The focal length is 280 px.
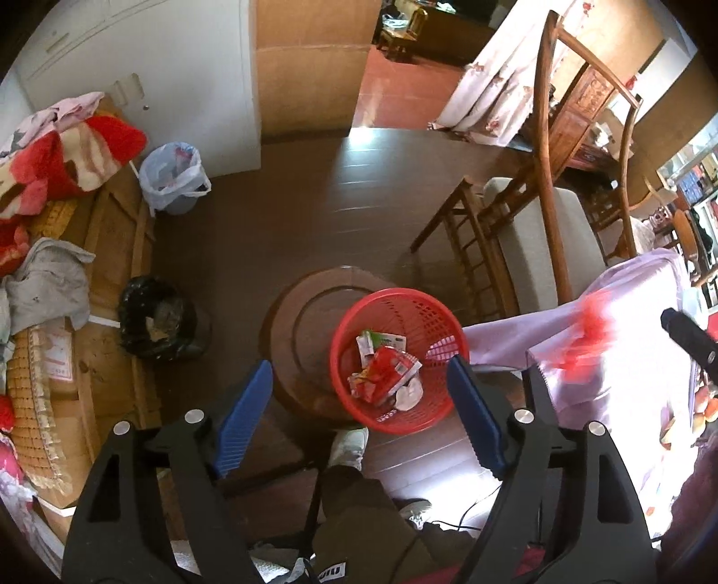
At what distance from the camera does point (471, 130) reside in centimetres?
158.7

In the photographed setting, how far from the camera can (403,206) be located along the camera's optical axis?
3.914 ft

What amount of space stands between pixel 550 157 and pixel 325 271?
732mm

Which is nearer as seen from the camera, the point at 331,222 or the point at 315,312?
the point at 315,312

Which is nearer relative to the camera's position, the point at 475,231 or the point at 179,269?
the point at 475,231

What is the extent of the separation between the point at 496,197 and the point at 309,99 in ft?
3.584

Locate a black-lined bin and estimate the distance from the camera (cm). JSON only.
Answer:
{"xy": [157, 319], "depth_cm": 73.3}

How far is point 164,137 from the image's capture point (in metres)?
0.723

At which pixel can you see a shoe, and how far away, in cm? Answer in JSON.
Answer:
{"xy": [348, 443], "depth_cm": 76.6}

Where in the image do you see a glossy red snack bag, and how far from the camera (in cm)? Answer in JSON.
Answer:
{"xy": [386, 373], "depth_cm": 42.0}

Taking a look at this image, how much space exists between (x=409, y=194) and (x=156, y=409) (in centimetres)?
136.3

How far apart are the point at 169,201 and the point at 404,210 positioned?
37.83 inches

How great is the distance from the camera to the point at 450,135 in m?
1.604

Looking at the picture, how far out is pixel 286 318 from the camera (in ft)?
1.751

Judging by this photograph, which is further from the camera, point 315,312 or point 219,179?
point 219,179

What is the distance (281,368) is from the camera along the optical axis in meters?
0.503

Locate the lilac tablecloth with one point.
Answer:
(628, 315)

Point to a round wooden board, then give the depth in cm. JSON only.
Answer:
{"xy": [305, 333], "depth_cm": 53.0}

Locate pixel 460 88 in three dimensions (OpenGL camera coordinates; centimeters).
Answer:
(62.8, 124.0, -131.1)

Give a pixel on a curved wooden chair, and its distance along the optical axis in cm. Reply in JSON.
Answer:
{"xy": [548, 180], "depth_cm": 42.6}

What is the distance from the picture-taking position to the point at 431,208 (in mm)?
1218

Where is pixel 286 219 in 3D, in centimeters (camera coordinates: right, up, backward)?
(-29.0, 27.4, -105.5)

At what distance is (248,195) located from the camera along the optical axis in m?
1.054
